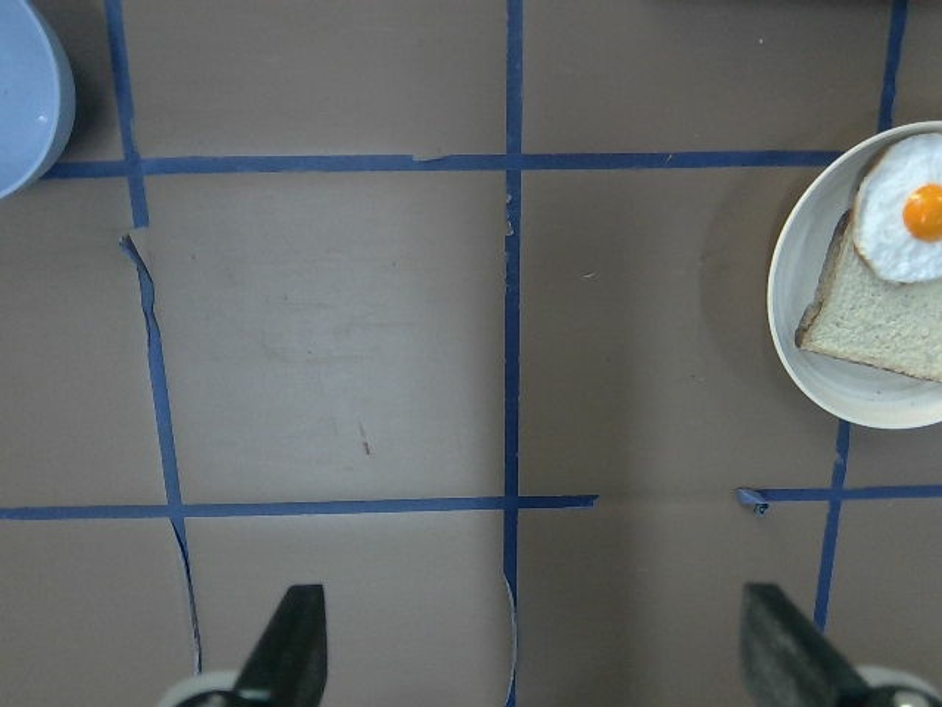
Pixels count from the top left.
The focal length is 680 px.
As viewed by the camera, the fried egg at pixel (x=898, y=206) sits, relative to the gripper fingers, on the right.
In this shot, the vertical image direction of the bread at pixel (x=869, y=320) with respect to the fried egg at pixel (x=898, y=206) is down.
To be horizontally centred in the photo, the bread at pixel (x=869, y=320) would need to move left.
